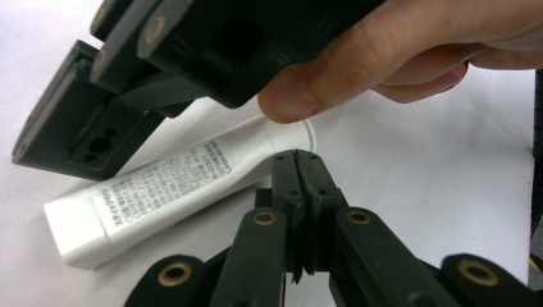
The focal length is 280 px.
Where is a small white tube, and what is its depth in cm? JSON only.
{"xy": [106, 216], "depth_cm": 8.3}
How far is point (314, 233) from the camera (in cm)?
7.7
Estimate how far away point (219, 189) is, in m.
0.098
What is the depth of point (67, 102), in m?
0.062
